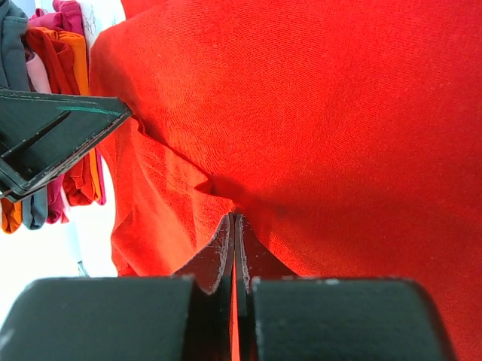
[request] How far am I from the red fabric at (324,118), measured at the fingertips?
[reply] About 6.7 cm from the red fabric at (324,118).
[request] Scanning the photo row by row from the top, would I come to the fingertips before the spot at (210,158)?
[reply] No.
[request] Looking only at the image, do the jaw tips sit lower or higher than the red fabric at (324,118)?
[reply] The jaw tips are lower in the image.
